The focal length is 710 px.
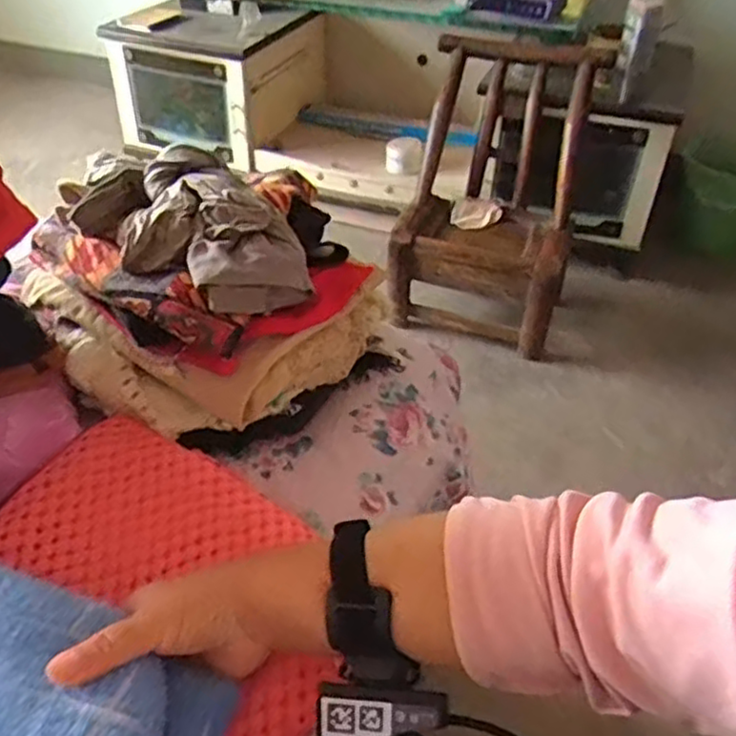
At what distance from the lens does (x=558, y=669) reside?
1.144 ft

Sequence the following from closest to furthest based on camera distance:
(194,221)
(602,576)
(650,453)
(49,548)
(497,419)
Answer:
(602,576)
(49,548)
(194,221)
(650,453)
(497,419)

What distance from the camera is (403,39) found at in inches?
83.60

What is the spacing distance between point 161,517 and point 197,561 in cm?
4.9

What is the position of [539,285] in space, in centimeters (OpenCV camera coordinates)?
(33.6, -16.2, 139.9)

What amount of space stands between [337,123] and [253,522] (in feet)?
5.809

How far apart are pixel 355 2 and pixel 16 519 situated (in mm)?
1437

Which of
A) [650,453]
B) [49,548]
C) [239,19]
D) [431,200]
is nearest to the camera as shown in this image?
[49,548]

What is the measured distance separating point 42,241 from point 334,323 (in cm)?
27.3

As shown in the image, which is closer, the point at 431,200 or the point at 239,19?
the point at 431,200

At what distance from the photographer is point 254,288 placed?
515mm

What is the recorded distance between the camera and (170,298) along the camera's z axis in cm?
51.2

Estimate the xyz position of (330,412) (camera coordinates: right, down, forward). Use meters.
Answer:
(-0.033, 0.038, 0.617)

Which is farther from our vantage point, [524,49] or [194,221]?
[524,49]

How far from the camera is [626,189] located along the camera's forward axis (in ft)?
5.245

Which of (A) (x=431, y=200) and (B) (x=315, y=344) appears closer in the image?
(B) (x=315, y=344)

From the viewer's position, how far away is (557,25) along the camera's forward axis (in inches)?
58.58

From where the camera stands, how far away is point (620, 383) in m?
1.431

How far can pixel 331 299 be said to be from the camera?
0.579 meters

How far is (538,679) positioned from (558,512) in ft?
0.274

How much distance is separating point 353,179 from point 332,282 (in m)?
1.327

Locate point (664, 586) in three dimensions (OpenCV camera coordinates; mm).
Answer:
(118, 87, 283)

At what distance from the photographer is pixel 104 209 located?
589 mm
